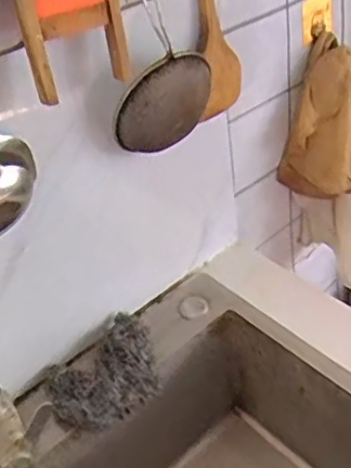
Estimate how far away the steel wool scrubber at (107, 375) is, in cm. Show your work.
Edge pixels: (55, 419), (151, 340)
Actual span ≈ 14.3 cm
Apparent span = √((151 − 55)² + (419 − 340)²) = 124 px
Focal length ≈ 640 px
Distance from the camera = focal length × actual span ÷ apparent span = 640 × 14.3 ÷ 124 = 73.8 cm
